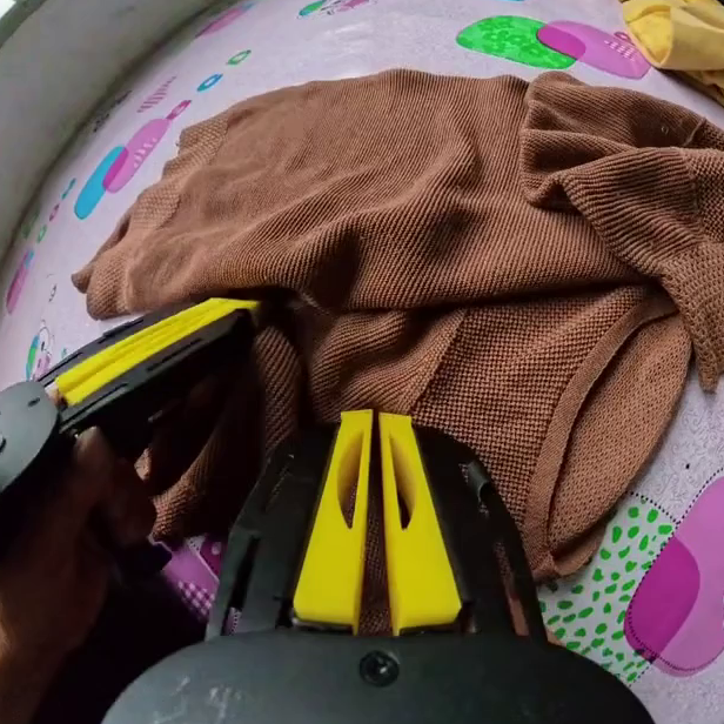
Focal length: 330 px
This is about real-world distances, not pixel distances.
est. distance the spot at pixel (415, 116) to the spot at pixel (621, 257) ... 21 centimeters
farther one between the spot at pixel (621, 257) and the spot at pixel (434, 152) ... the spot at pixel (434, 152)
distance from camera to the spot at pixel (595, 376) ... 16 centimeters
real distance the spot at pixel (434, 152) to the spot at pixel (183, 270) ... 22 centimeters
